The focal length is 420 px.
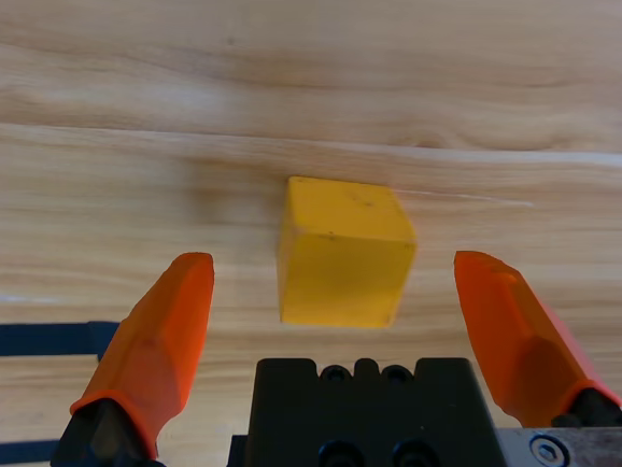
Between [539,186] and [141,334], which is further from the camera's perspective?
[539,186]

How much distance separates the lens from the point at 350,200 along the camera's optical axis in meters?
0.146

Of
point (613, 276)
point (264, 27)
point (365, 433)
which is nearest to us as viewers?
point (365, 433)

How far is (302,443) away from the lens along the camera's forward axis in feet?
0.223

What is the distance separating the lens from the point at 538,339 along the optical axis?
10.2cm

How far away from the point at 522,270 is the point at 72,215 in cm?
19.4

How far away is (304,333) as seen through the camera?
201 mm

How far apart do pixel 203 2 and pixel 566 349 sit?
138 millimetres

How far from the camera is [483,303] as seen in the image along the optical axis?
128 millimetres

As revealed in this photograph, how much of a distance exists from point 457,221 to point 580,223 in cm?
5.8

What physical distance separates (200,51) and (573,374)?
137 millimetres

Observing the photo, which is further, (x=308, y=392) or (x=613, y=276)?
(x=613, y=276)

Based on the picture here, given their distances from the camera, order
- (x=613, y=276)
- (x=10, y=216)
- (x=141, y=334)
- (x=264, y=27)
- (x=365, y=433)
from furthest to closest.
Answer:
(x=613, y=276) > (x=10, y=216) > (x=264, y=27) > (x=141, y=334) > (x=365, y=433)

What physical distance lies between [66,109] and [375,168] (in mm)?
109

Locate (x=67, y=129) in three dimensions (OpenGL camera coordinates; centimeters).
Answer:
(-8.3, 3.5, -14.4)

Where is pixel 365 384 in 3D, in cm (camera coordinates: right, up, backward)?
(1.0, -2.9, -7.9)

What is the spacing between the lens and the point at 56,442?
22.4 cm

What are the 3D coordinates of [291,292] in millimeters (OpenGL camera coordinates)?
(-6, -18, -132)

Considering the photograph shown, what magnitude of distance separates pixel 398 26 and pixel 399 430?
12.1 centimetres

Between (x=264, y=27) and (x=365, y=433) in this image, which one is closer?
(x=365, y=433)

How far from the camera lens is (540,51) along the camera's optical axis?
0.474ft

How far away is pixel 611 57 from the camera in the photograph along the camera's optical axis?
148 mm

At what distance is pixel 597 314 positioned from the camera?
215 mm
